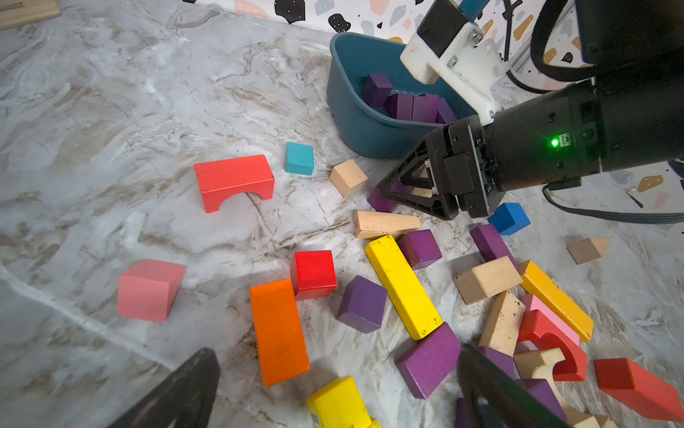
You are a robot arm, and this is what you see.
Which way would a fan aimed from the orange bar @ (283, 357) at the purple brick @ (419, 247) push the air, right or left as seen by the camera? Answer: right
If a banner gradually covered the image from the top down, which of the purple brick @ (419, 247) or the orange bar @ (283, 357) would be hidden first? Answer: the purple brick
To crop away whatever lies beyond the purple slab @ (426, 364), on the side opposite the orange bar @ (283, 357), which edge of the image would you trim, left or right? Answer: right
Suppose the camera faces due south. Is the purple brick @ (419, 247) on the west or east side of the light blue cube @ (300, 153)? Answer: west
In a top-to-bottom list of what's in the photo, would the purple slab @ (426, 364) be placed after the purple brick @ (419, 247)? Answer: yes
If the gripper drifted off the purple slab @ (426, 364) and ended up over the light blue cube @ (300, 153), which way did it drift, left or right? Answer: left
